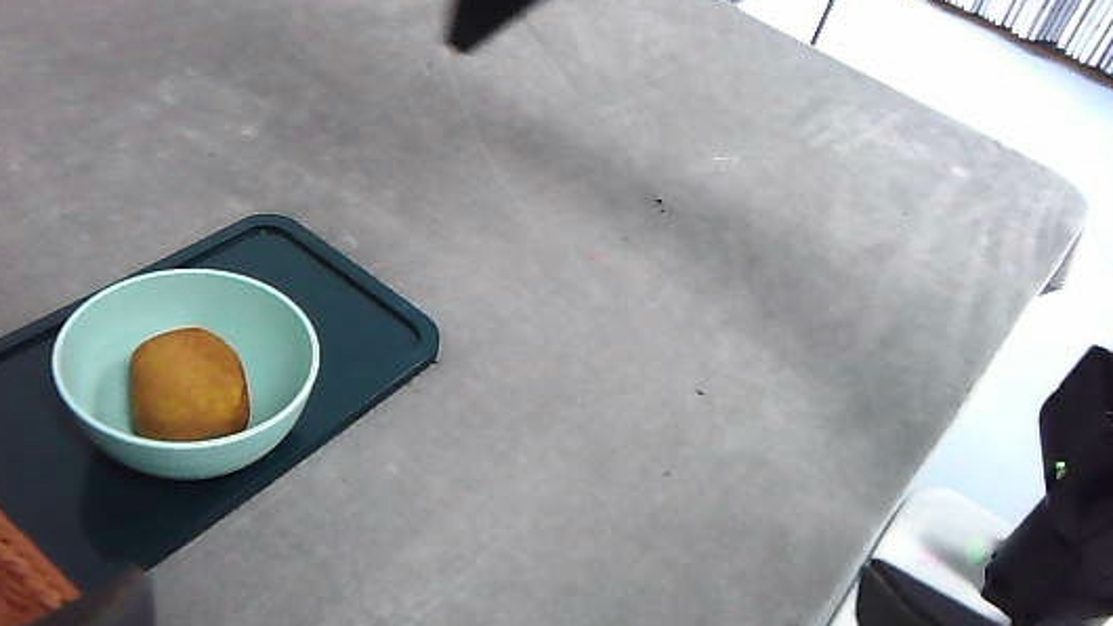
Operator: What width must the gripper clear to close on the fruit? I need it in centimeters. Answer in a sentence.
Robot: The breadth of the fruit is about 5.6 centimeters.
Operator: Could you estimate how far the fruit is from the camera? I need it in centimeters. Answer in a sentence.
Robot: From the lens, the fruit is about 46.2 centimeters away.
